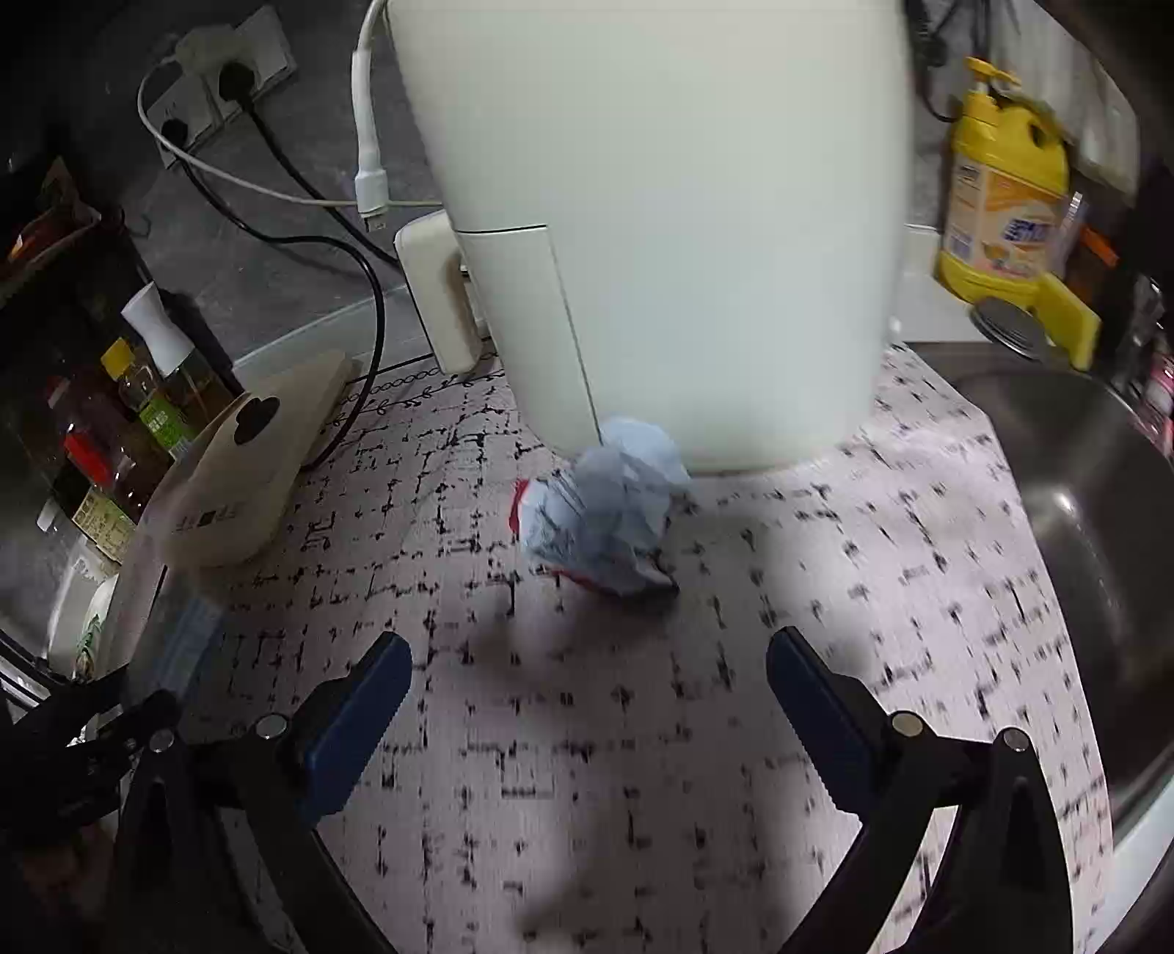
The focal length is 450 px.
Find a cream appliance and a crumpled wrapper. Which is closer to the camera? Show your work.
Cream appliance: at (661, 221), depth ≈ 11.6 cm
Crumpled wrapper: at (606, 514), depth ≈ 16.4 cm
Comparison: 11.6 < 16.4
Closer: cream appliance
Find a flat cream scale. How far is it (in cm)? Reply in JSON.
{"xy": [243, 485], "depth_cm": 26.7}
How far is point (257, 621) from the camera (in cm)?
22.3
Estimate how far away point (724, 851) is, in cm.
11.9
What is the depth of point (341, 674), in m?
0.19
